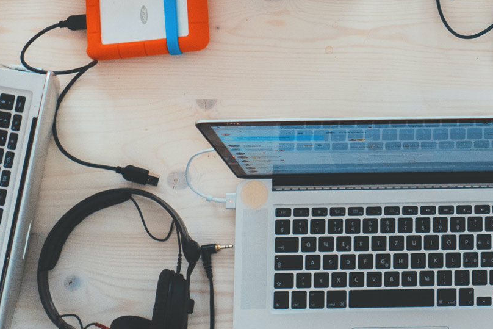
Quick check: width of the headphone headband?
The headphone headband: about 0.174m.
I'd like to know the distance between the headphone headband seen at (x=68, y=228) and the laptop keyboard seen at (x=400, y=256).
Somewhere around 0.374m.
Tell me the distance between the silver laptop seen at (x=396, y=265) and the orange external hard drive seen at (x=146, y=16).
roughly 0.398m
